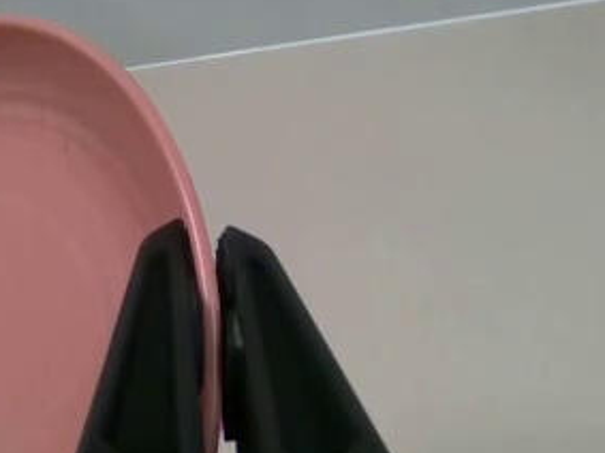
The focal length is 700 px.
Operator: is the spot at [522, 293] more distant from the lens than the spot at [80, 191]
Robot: yep
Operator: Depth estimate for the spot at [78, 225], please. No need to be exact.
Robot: 138mm
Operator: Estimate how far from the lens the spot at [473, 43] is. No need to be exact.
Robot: 678mm
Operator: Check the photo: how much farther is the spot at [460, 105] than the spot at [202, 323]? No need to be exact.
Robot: 500mm
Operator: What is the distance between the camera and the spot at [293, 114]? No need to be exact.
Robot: 644mm
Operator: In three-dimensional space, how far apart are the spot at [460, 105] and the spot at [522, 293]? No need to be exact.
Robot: 217mm
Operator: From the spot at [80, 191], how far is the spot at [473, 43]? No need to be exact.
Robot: 594mm
